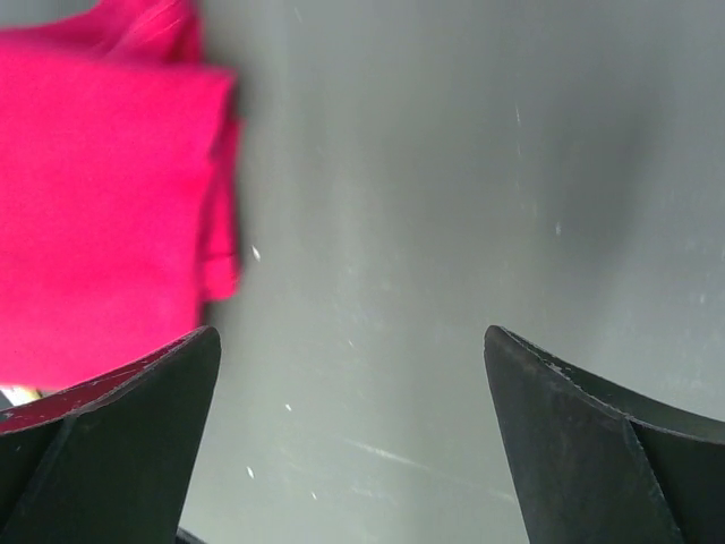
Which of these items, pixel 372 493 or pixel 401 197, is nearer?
pixel 401 197

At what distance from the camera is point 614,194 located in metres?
0.165

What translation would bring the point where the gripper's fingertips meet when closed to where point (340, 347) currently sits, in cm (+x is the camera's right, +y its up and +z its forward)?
(-0.9, -2.1, 10.9)

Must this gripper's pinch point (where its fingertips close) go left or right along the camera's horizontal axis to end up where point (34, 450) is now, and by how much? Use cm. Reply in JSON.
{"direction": "left", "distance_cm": 4.4}

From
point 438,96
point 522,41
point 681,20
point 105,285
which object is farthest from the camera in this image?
point 105,285

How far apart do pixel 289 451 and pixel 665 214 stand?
266 millimetres

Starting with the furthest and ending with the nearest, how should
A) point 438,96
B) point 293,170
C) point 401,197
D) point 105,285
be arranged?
1. point 105,285
2. point 293,170
3. point 401,197
4. point 438,96

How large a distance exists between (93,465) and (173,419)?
3.3 cm

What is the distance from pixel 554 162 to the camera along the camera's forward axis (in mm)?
172

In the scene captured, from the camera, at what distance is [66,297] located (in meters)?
0.267

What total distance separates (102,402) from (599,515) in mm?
94

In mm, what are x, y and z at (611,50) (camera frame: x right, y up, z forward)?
(86, 78, 153)

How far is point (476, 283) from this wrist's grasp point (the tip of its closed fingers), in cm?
8.0

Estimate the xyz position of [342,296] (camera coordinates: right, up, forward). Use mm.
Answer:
(-11, -11, 246)

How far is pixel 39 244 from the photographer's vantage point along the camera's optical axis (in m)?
0.260

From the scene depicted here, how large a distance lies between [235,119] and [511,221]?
0.157 metres

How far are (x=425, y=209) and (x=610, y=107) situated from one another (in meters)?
0.082

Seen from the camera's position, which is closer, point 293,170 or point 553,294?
point 553,294

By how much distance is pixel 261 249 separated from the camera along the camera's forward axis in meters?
0.266

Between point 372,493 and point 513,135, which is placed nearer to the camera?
point 513,135

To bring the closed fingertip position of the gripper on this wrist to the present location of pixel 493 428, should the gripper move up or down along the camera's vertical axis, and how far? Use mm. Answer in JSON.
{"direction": "down", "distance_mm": 57}

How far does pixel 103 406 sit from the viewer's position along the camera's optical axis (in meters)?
0.082

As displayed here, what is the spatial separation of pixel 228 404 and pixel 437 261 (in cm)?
21.0

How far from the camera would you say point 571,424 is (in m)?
0.090

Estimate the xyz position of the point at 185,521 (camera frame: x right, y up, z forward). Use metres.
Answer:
(-0.174, -0.242, 0.432)

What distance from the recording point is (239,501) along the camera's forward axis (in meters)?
0.368

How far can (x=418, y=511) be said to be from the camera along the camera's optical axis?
0.878ft
